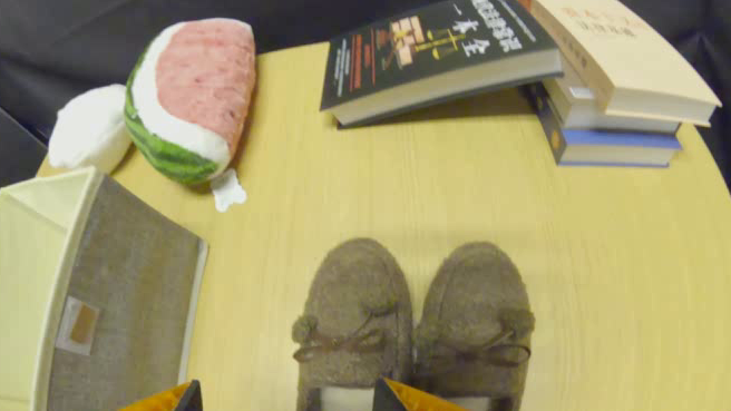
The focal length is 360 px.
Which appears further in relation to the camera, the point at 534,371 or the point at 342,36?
the point at 342,36

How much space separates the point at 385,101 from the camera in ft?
1.22

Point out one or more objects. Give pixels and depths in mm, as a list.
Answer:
- watermelon-slice plush (193,99): 339 mm
- white plush (89,127): 392 mm
- storage box (80,305): 175 mm
- dark book (437,55): 346 mm

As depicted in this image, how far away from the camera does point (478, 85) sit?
1.095 feet

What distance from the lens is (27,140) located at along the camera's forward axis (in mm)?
692

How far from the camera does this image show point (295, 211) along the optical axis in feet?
1.21

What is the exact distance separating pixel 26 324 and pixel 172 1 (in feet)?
2.19

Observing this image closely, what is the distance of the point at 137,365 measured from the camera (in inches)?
8.67

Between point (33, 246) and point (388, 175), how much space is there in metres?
0.42

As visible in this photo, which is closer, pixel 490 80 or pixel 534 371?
pixel 534 371

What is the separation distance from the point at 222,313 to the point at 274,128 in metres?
0.28

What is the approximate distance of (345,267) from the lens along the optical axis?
0.24m

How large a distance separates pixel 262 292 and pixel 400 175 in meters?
0.19

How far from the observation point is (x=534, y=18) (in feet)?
1.00

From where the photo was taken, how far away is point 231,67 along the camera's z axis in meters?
0.39

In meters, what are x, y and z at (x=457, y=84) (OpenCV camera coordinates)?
(0.097, -0.140, 0.337)

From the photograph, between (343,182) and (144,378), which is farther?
(343,182)

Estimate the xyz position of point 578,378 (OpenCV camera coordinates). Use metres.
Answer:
(0.185, 0.152, 0.220)
